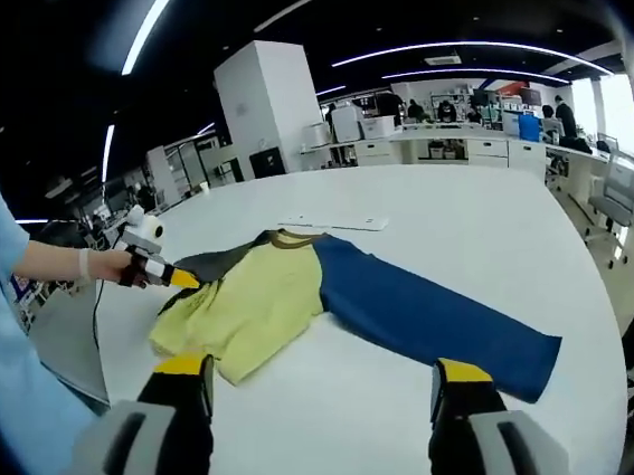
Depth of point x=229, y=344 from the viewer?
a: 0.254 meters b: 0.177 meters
a: 0.254 meters

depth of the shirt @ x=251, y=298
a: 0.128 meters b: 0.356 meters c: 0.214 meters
b: 0.356 meters

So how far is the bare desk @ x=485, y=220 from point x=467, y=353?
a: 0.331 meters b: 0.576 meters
a: 0.331 meters

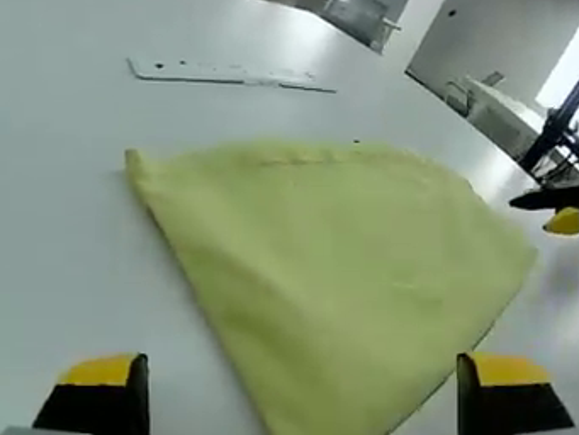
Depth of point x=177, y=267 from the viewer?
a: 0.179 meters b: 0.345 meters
a: 0.179 meters

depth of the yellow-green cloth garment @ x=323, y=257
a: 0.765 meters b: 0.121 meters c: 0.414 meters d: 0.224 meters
d: 0.224 meters

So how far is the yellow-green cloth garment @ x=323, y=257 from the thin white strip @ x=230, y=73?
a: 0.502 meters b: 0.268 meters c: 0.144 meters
b: 0.268 meters

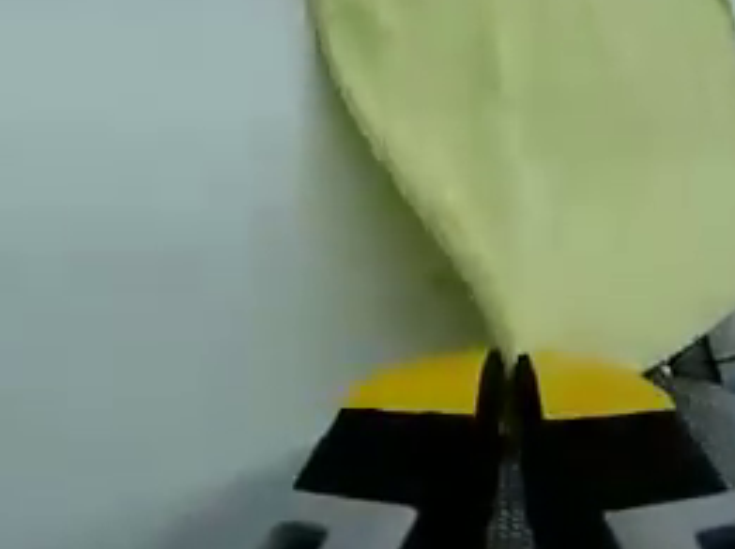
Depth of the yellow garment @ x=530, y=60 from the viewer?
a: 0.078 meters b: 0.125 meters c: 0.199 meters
c: 0.199 meters

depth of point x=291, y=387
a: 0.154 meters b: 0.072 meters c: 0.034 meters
a: 0.154 meters

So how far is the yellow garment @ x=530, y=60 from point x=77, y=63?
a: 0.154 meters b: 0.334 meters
a: 0.154 meters

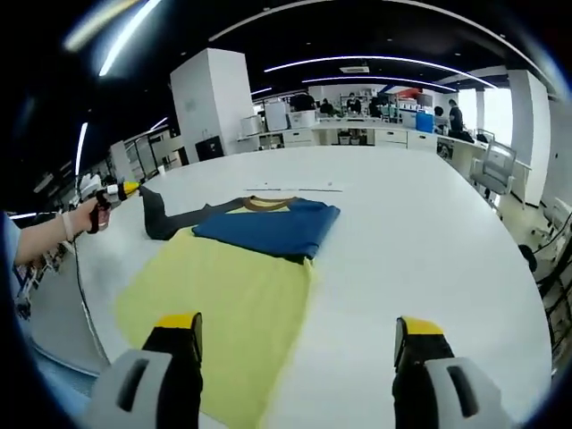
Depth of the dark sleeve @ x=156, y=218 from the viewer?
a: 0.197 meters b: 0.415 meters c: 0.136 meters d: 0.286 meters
b: 0.415 meters

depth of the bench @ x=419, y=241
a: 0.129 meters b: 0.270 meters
b: 0.270 meters

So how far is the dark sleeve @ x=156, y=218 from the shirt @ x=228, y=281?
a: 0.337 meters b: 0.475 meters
a: 0.337 meters

